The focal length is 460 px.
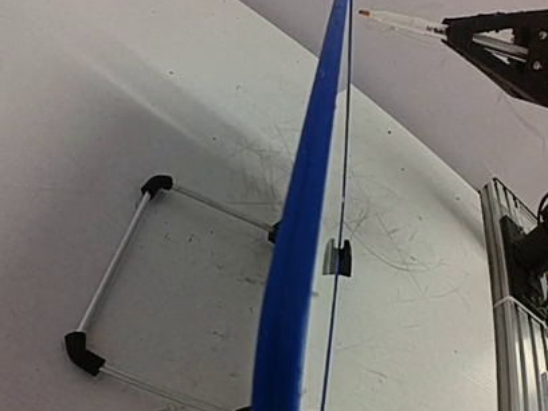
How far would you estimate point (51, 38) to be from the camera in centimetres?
37.5

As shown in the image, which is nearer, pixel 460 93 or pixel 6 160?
pixel 6 160

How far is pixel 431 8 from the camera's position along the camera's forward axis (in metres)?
0.638

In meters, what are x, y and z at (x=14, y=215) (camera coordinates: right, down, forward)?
(-0.159, 0.006, 0.249)

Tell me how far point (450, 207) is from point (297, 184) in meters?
0.589

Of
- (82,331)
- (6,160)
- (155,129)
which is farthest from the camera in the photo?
(155,129)

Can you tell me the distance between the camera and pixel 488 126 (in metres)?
0.694

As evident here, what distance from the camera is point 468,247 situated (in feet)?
1.824

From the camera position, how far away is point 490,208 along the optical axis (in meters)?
0.681

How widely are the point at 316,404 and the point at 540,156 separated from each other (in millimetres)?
627

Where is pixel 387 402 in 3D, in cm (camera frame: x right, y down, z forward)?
(8.4, 14.7, 31.3)

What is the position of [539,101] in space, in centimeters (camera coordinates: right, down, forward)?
(17.4, -6.9, 26.1)

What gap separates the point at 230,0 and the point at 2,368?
2.069 ft

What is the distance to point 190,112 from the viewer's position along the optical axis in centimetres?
41.6

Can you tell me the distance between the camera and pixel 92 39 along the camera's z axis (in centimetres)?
40.7

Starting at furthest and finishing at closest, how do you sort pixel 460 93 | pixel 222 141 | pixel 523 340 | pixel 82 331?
pixel 460 93, pixel 523 340, pixel 222 141, pixel 82 331

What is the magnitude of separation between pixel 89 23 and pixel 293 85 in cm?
26.9

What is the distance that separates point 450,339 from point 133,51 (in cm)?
42.4

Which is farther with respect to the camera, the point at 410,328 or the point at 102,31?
the point at 102,31

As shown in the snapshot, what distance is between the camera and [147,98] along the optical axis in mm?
394

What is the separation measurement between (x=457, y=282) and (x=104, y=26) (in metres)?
0.477

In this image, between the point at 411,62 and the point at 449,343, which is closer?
the point at 449,343

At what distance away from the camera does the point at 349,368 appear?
316mm
